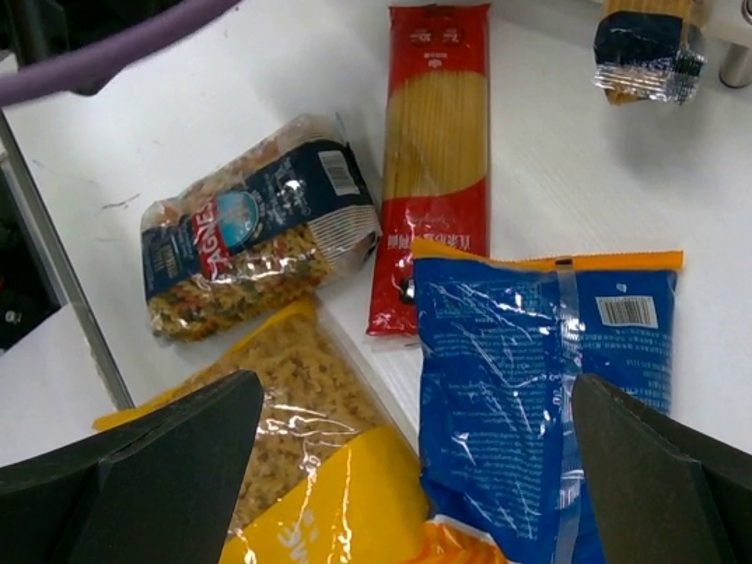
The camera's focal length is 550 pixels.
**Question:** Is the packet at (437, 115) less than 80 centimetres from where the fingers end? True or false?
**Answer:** true

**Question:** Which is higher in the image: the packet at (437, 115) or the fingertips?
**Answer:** the packet at (437, 115)

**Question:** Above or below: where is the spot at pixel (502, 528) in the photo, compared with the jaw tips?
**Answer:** below

